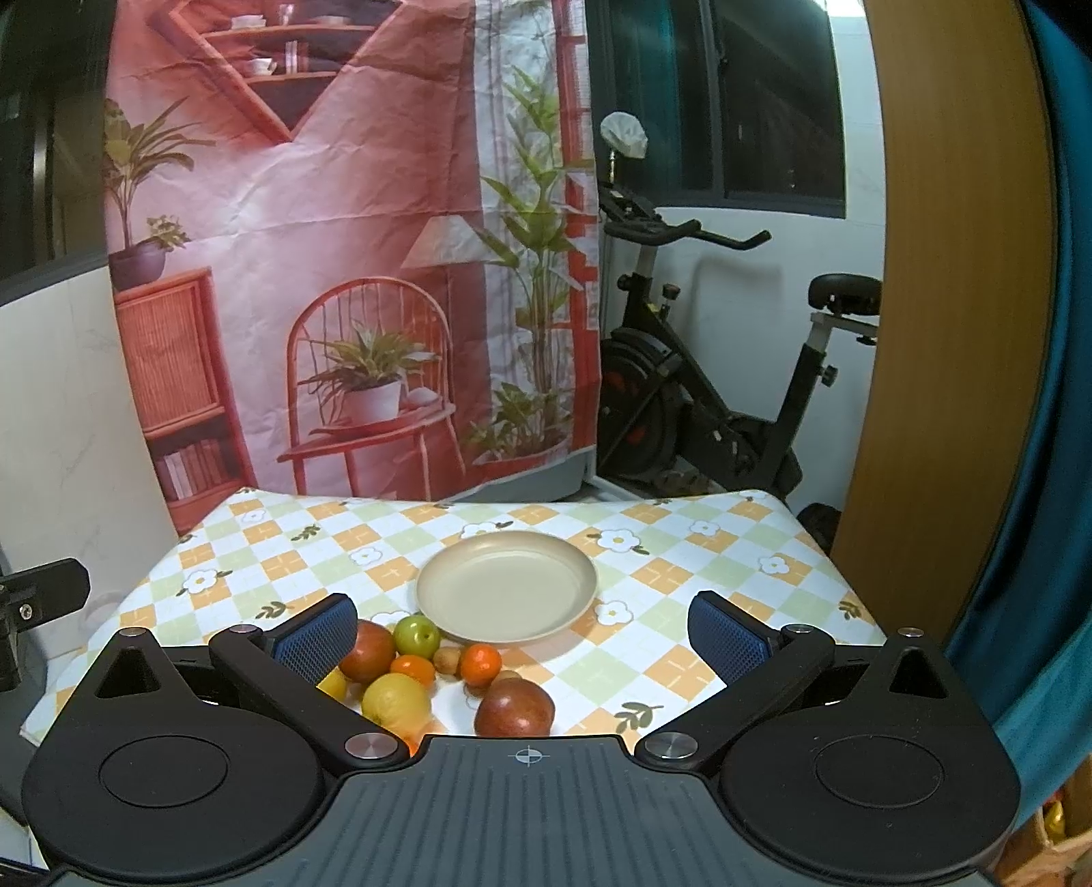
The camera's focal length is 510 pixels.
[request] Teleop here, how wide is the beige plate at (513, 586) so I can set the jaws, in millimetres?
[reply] roughly 196 millimetres
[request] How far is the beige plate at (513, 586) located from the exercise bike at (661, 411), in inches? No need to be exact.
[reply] roughly 42 inches
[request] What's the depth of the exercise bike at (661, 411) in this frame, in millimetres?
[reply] roughly 1497 millimetres
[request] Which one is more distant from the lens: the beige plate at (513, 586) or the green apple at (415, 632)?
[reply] the beige plate
